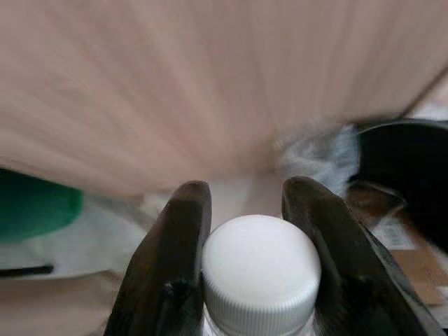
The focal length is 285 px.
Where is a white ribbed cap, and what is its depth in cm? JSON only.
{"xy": [260, 273], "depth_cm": 6.1}
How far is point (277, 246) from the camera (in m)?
0.066
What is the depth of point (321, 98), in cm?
36.4
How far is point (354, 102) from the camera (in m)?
0.394
